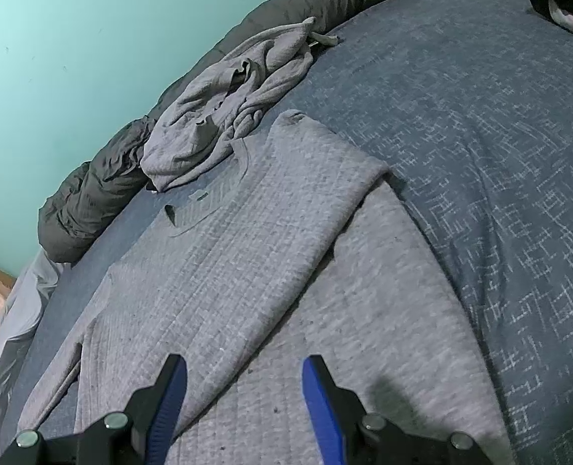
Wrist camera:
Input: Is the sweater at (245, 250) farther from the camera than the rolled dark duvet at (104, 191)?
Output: No
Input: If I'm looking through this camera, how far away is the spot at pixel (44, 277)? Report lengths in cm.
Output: 104.4 cm
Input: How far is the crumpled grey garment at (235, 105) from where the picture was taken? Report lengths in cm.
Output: 56.9 cm
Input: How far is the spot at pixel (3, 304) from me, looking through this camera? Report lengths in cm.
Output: 121.4 cm
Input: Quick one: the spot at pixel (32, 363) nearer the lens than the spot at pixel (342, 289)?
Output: No
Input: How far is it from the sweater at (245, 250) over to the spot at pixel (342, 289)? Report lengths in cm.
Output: 11.5 cm
